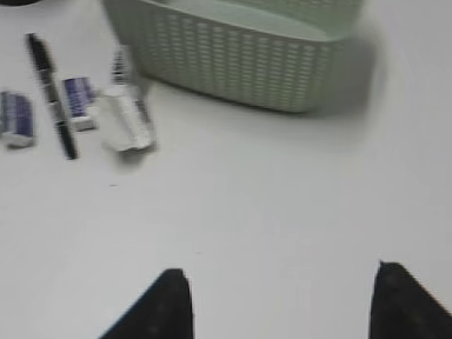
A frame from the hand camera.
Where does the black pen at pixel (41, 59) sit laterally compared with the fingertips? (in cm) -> left: 19.4 cm
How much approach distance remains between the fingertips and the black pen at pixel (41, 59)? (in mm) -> ~388 mm
